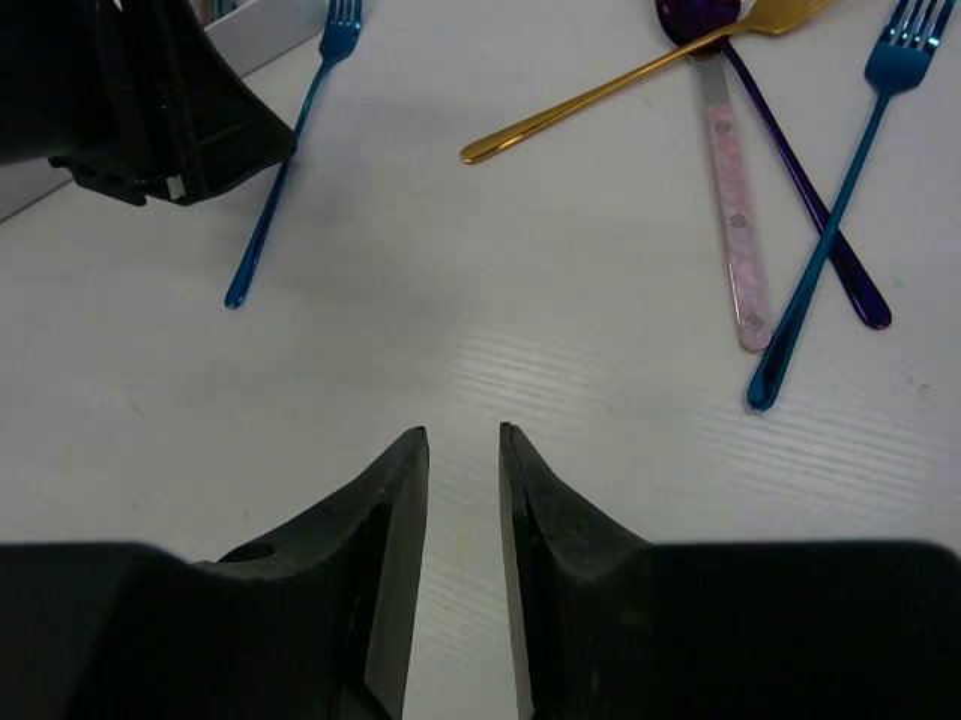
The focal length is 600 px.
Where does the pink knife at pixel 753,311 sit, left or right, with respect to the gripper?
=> right
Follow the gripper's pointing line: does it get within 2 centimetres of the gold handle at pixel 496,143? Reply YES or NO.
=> NO
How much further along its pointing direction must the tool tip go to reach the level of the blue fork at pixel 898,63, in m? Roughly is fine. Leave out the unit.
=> 0.19
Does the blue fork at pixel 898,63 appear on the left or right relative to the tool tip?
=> right
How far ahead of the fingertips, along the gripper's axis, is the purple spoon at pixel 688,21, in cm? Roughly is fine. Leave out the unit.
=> 23
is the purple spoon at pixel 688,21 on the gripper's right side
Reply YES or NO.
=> YES
